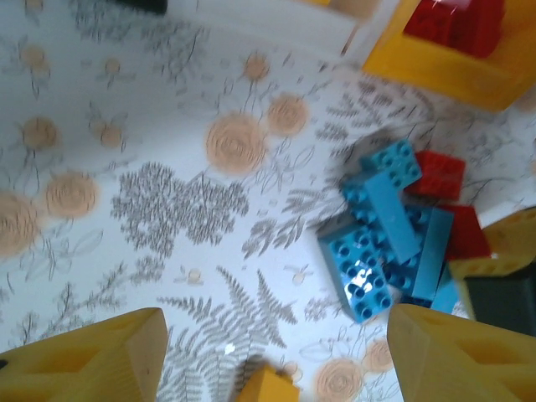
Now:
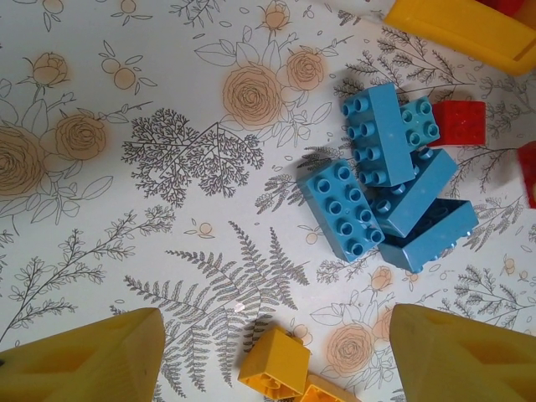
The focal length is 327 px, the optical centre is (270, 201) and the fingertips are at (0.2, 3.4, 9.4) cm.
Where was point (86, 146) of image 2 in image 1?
[76, 205]
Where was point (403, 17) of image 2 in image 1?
[379, 66]
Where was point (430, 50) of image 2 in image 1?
[410, 88]
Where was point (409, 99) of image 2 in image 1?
[391, 137]
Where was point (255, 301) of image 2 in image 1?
[244, 342]
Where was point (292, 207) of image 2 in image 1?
[278, 250]
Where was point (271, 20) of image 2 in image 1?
[252, 71]
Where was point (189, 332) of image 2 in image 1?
[182, 376]
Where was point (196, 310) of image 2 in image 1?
[187, 354]
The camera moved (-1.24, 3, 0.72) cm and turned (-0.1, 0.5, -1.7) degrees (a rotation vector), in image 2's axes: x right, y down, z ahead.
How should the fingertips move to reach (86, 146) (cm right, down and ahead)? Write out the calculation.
Match in image 1: (76, 205)
Lens distortion: small
Corrected for the turn = (76, 205) rotated by (0.1, -0.5, 1.7) degrees = (72, 199)
Shift in y = 199 - 146 = 53 px
Pixels from centre = 199 - 201 = -2 px
Depth = (focal length * move down - pixels from centre * move ahead) / shift = (327 * 3 - (-2) * 0.72) / 53 = (981 - (-1.44)) / 53 = 982.44 / 53 = 18.5 cm
Right of the camera = (x - centre x) * depth / focal length = (86 - 270) * 18.5 / 327 = -10.4 cm
Down from the camera = (y - centre y) * depth / focal length = (146 - 201) * 18.5 / 327 = -3.1 cm
Offset = (right, down, depth) - fingertips = (-10.4, -3.1, 18.5) - (0.2, 3.4, 9.4) = (-10.6, -6.5, 9.1) cm
Is that point where the fingertips would close? no
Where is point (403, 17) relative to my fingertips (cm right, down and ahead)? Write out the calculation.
Match in image 1: (379, 66)
Lens distortion: small
Corrected for the turn = (379, 66) rotated by (0.1, -0.5, 1.7) degrees = (380, 69)
Shift in y = 69 - 17 = 52 px
Pixels from centre = 69 - 201 = -132 px
Depth = (focal length * move down - pixels from centre * move ahead) / shift = (327 * 3 - (-132) * 0.72) / 52 = (981 - (-95.04)) / 52 = 1076.04 / 52 = 20.7 cm
Right of the camera ≈ 8.5 cm
Down from the camera ≈ -11.8 cm
Offset = (right, down, depth) - fingertips = (8.5, -11.8, 20.7) - (0.2, 3.4, 9.4) = (8.3, -15.2, 11.3) cm
Is that point where the fingertips would close? no
